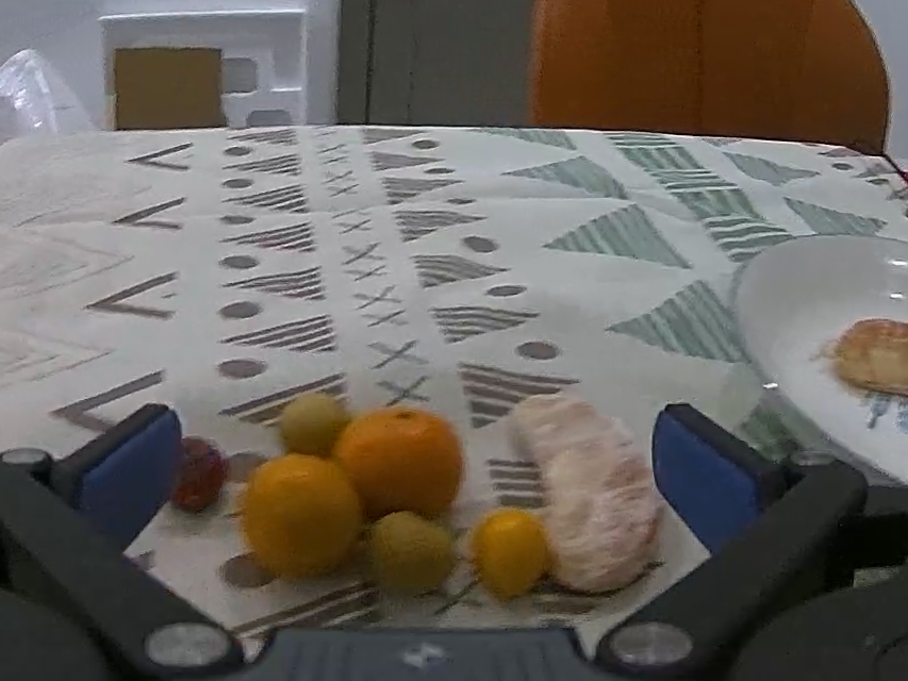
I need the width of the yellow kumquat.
23 mm.

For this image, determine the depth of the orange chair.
846 mm.

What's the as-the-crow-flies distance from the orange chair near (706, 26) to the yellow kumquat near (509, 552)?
762 mm.

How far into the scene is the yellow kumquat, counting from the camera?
226 mm.

